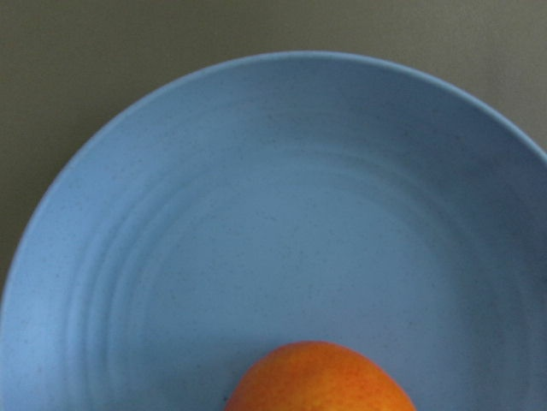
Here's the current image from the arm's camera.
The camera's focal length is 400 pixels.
sensor-to-spot at pixel (26,302) distance	15.1 cm.
the spot at pixel (77,220) distance to camera	15.4 cm.
the spot at pixel (483,320) distance from viewpoint	15.9 cm.
dist the spot at pixel (465,311) to the spot at pixel (26,302)	17.3 cm.
